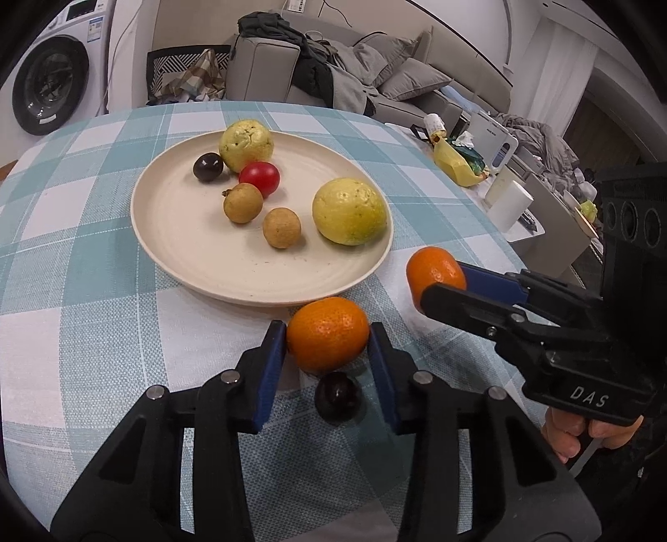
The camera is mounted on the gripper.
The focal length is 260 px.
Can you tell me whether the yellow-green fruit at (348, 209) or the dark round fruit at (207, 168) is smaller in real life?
the dark round fruit
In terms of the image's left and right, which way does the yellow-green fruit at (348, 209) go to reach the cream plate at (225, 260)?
left
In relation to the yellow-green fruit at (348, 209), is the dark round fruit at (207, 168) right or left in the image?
left
